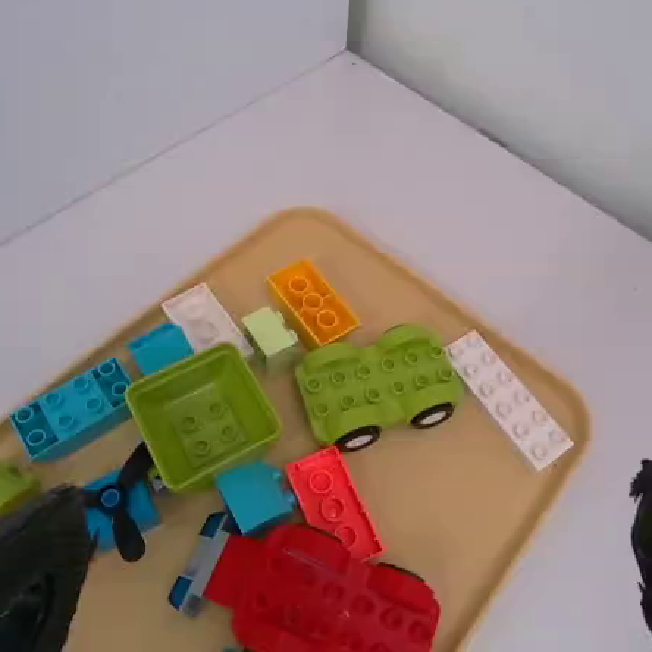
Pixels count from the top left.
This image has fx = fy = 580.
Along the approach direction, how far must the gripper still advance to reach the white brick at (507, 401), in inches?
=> Approx. 9 inches
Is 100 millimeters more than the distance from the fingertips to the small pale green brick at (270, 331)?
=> No
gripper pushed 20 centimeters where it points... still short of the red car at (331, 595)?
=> No
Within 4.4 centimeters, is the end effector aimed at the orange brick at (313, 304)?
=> No
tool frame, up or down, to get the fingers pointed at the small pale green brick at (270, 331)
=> Down
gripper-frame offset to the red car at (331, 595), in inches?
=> 1 inch left, then 7 inches down, then 4 inches forward
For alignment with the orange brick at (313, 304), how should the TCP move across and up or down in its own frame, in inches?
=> 1 inch to the left; 4 inches down
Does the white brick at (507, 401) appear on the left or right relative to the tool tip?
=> Right
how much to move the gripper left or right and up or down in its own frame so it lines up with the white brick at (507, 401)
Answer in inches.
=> 4 inches right, then 6 inches down
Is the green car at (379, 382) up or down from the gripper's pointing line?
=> Down
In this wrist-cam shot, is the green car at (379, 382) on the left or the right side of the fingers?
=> Right
